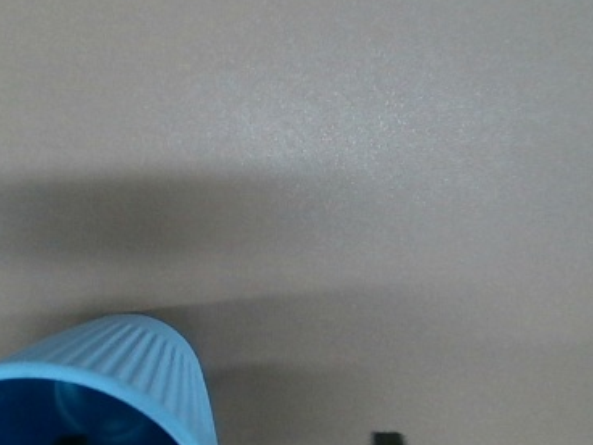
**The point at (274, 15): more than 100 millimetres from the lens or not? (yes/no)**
Yes

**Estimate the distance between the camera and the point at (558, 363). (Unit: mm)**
240 millimetres

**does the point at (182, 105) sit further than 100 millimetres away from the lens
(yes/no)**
Yes

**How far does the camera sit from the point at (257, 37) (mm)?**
221 millimetres

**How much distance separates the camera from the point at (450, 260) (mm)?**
233 millimetres

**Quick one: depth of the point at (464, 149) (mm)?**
230 millimetres

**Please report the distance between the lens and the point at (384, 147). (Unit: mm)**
228 millimetres

